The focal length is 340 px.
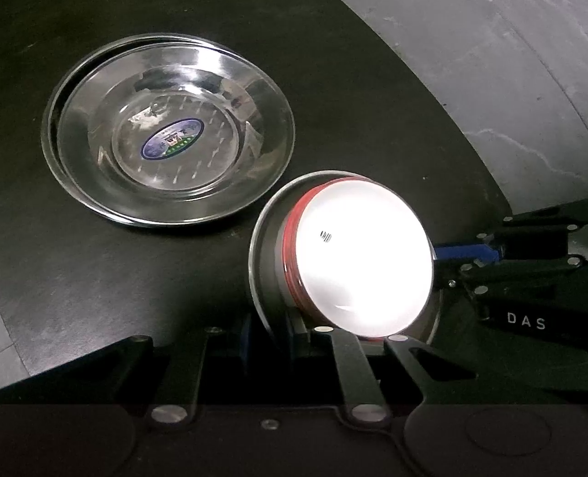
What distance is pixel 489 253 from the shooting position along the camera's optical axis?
198 millimetres

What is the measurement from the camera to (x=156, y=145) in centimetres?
22.8

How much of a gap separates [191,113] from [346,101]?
0.16m

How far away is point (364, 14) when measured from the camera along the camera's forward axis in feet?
1.34

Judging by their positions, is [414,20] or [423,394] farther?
[414,20]

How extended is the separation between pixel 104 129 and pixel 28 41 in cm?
16.0

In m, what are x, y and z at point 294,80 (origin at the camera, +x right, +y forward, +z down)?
(0.002, 0.310, -0.151)

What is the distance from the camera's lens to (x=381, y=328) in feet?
0.59

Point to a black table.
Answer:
[357, 78]

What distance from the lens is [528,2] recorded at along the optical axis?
243mm

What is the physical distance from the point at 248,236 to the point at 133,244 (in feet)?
0.25

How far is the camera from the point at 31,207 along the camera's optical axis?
0.18m

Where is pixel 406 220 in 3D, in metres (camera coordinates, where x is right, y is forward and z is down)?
(0.071, 0.211, -0.011)

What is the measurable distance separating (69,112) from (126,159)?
5.5 cm

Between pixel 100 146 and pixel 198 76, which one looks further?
pixel 198 76

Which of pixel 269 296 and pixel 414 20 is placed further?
pixel 414 20

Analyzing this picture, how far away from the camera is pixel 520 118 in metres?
0.33

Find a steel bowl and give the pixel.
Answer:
(266, 238)

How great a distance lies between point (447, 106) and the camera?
0.40m
